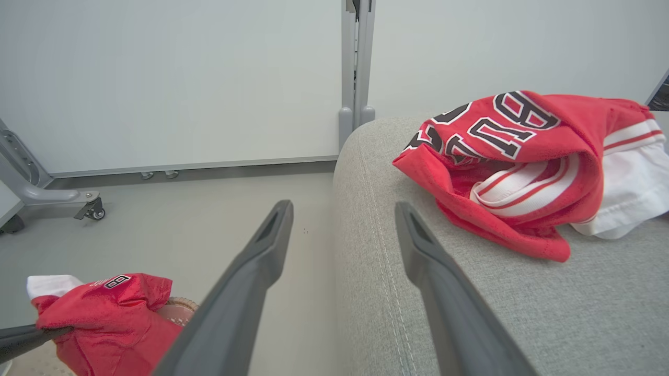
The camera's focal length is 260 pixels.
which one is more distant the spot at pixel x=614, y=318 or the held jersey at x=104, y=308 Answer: Ranking the spot at pixel x=614, y=318 and the held jersey at x=104, y=308 by depth, the farther comes out as the held jersey at x=104, y=308.
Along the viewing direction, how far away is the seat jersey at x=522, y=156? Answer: The seat jersey at x=522, y=156 sits 19.0 centimeters from the camera.
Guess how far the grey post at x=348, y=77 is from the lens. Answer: The grey post at x=348, y=77 has a depth from the camera of 68.0 centimeters.
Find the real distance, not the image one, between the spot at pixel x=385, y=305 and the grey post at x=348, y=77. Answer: Measured in 3D, the distance from the spot at pixel x=385, y=305 to the grey post at x=348, y=77 is 61.0 centimeters.
